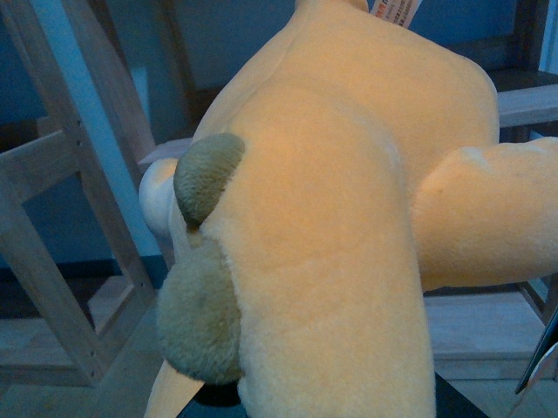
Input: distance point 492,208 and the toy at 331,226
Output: 6.0 cm
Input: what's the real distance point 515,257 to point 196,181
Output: 9.1 cm
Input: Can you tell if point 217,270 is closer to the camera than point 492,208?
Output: yes
